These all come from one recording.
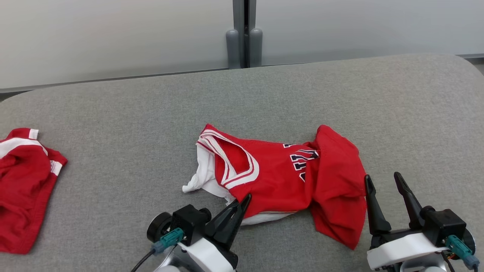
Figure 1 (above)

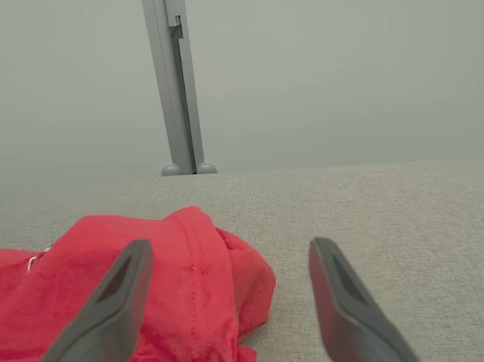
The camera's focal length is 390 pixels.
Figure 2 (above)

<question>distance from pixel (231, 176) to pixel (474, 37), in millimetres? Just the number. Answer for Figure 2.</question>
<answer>522</answer>
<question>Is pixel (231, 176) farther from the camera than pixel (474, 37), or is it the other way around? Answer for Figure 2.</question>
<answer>pixel (474, 37)</answer>
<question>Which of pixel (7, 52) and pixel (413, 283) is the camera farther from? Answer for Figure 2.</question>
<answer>pixel (7, 52)</answer>
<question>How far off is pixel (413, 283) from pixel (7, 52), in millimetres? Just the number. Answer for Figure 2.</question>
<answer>753</answer>
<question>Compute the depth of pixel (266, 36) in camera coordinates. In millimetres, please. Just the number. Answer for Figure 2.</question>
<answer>678</answer>
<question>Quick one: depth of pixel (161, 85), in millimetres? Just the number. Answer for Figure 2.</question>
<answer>720</answer>
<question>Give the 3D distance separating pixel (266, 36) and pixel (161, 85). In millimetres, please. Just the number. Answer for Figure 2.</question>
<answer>205</answer>
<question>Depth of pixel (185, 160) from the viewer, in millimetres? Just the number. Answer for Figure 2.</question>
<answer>785</answer>
